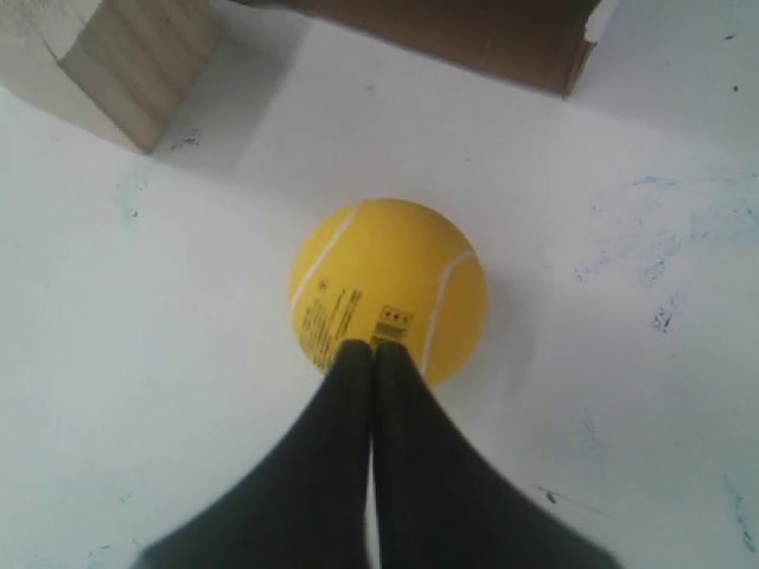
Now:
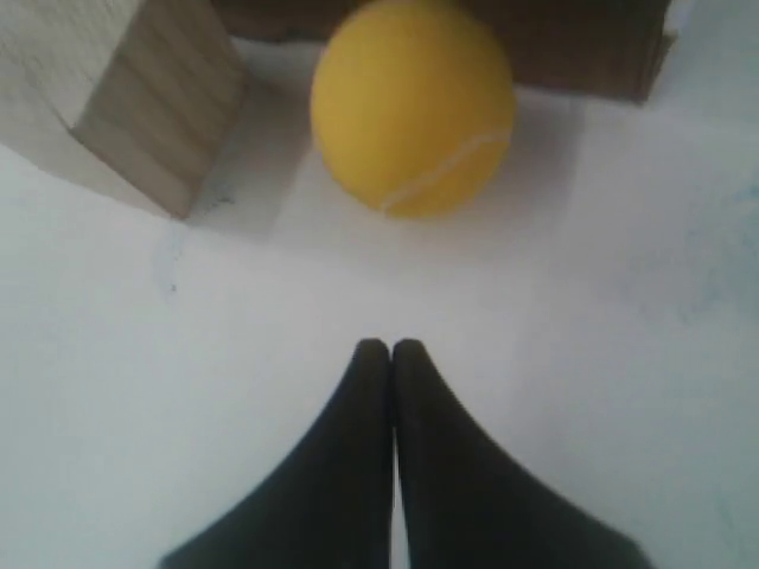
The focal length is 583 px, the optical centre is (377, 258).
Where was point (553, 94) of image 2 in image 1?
[493, 78]
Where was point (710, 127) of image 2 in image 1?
[621, 122]
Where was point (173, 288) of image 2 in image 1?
[137, 215]
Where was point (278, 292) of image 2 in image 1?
[232, 227]
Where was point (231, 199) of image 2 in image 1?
[196, 141]
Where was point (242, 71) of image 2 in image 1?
[216, 24]
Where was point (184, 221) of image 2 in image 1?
[149, 155]
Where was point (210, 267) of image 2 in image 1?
[172, 199]
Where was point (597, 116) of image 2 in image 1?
[528, 102]
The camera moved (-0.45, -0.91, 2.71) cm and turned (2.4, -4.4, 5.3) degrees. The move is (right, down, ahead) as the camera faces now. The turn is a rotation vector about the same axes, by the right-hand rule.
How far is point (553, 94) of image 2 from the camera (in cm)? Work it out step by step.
Same point in image 1: (493, 78)
Lens distortion: small
Without the rotation = (493, 78) rotated by (-2.4, 4.4, -5.3) degrees = (522, 90)
Disparity in x = 522 − 553 = -31 px
Pixels from centre = 522 − 377 = 145 px
Depth = (focal length × move right − pixels from centre × move ahead) / disparity = (583 × (-0.45) − 145 × 2.71) / (-31) = (-262.35 − 392.95) / (-31) = -655.3 / (-31) = 21.1 cm
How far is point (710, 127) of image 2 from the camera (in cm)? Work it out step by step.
Same point in image 1: (621, 122)
Lens distortion: small
Without the rotation = (621, 122) rotated by (-2.4, 4.4, -5.3) degrees = (660, 119)
Disparity in x = 660 − 710 = -50 px
Pixels from centre = 660 − 377 = 283 px
Depth = (focal length × move right − pixels from centre × move ahead) / disparity = (583 × (-0.45) − 283 × 2.71) / (-50) = (-262.35 − 766.93) / (-50) = -1029.28 / (-50) = 20.6 cm
